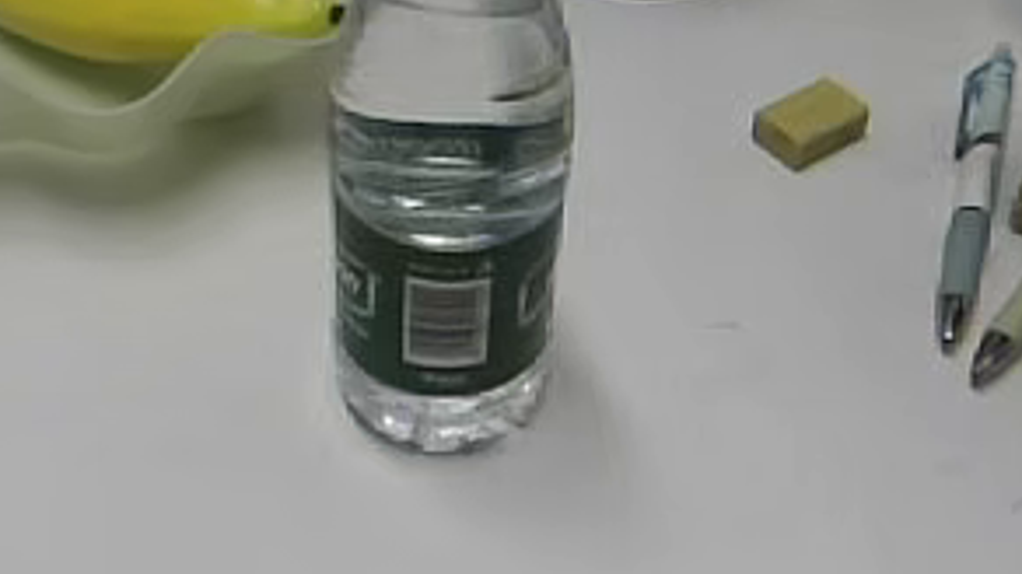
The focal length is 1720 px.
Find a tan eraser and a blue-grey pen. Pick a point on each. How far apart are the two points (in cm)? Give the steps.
Tan eraser: pixel (810, 124), depth ≈ 53.8 cm
Blue-grey pen: pixel (988, 89), depth ≈ 56.1 cm
Difference in the image plane ≈ 6.4 cm
Depth difference = 56.1 − 53.8 = 2.3 cm
Straight-line distance = √(difference in the image plane² + depth difference²) = √(6.4² + 2.3²) = 6.8 cm
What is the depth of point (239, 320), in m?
0.484
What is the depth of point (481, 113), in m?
0.372
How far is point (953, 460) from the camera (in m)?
0.460
